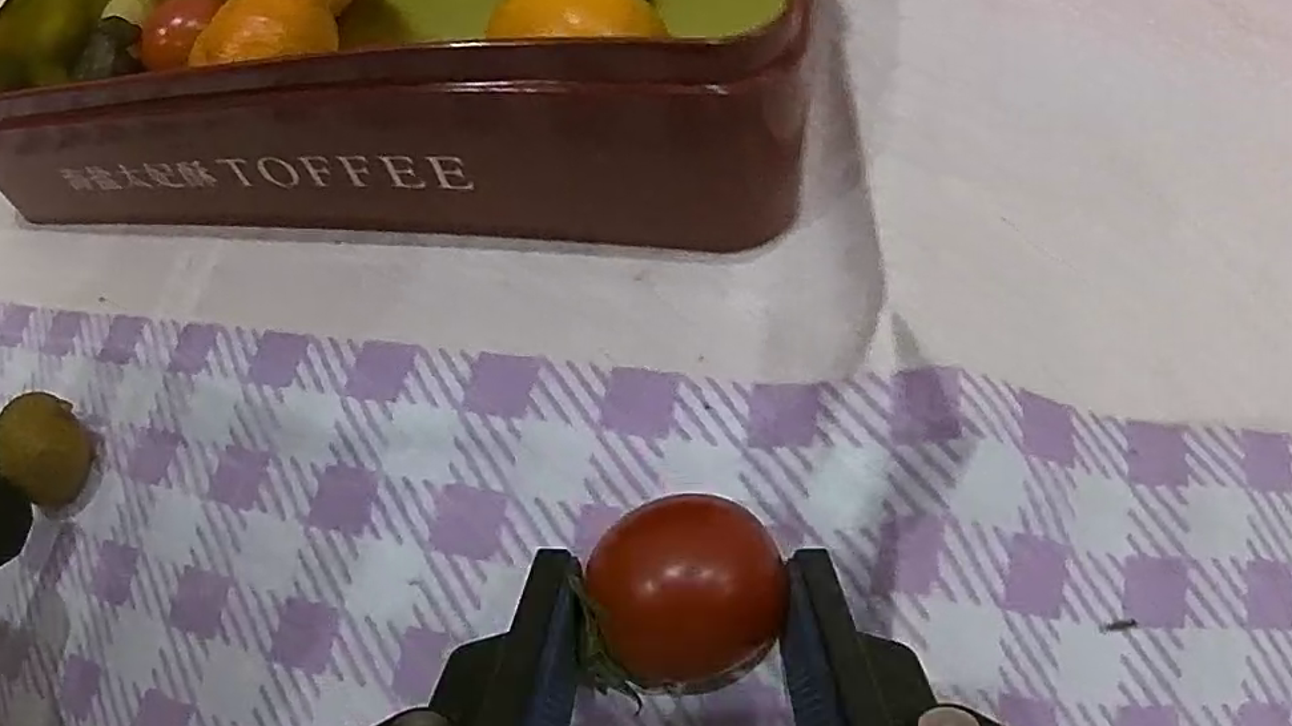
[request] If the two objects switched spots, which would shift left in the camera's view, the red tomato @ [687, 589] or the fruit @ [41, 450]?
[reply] the red tomato
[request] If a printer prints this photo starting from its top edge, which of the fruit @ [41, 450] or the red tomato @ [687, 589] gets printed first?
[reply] the fruit
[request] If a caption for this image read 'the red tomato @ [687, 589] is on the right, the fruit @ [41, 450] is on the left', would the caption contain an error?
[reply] no
